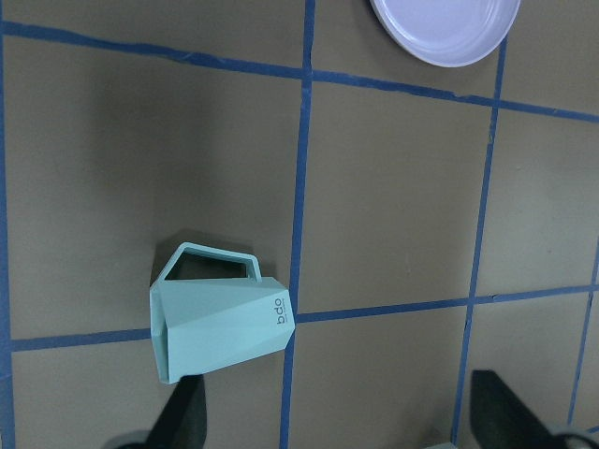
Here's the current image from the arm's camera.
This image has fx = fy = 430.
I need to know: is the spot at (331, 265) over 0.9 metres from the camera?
no

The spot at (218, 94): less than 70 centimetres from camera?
yes

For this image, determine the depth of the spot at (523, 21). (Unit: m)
The depth is 0.494 metres.

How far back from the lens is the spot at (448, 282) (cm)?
Its depth is about 51.1 centimetres.

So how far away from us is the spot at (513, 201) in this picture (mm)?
I'd say 534 millimetres.

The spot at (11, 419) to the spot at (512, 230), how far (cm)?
55.1 centimetres

